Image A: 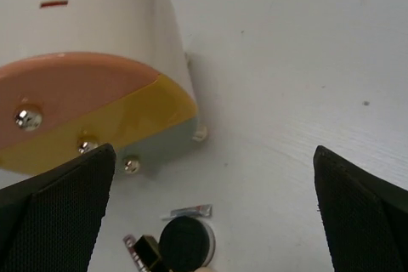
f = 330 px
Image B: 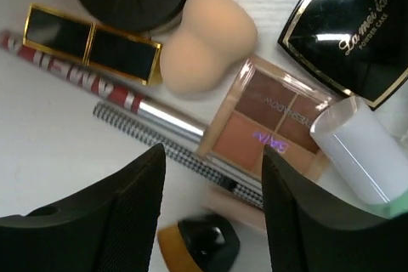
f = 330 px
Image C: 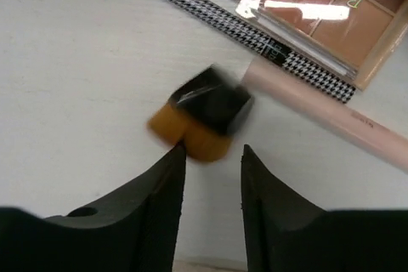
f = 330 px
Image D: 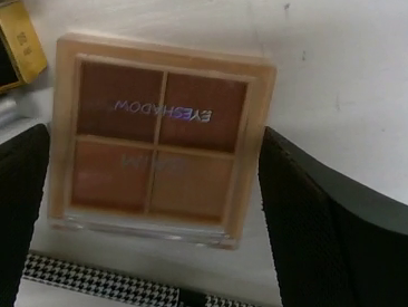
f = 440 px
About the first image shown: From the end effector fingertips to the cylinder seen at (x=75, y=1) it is 21.1 centimeters.
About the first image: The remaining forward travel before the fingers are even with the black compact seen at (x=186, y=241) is 4.8 centimeters.
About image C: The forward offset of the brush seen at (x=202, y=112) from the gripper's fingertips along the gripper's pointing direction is 0.9 centimeters.
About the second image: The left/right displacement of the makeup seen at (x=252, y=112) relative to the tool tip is 2.0 centimeters to the right.
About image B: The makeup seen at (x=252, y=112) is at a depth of 18.3 centimeters.
